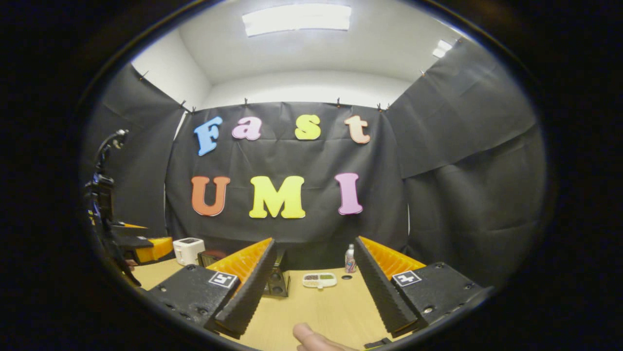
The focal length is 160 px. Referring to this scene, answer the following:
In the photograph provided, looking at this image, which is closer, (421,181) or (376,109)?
(421,181)

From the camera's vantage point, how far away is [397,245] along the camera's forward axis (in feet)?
2.877

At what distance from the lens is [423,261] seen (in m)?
0.665

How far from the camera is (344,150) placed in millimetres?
1052

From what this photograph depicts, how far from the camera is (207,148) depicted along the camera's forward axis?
0.920m

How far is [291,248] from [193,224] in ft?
2.269

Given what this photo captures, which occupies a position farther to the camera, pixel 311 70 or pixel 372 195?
pixel 311 70

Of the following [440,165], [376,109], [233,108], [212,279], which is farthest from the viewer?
[376,109]

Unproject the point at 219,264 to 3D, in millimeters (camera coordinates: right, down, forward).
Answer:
(-68, 71, 82)

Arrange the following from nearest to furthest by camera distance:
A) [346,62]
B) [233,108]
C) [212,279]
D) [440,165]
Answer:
[212,279], [440,165], [233,108], [346,62]

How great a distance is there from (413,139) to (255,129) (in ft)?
3.720

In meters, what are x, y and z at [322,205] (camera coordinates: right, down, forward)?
(0.062, 0.186, 0.942)

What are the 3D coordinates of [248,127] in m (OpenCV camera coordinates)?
(-0.471, -0.427, 1.039)

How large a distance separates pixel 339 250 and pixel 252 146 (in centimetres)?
96.5

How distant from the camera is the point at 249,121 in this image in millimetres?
1057

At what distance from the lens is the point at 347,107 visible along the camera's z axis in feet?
3.923

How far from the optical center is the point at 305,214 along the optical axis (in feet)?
3.014

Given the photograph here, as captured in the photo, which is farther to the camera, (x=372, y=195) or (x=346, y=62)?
(x=346, y=62)

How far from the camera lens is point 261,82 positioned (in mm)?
1624

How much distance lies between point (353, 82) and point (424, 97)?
131.4 cm

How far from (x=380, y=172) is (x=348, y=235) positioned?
0.529m

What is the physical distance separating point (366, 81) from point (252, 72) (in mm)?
1658

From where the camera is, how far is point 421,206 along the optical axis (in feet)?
2.648
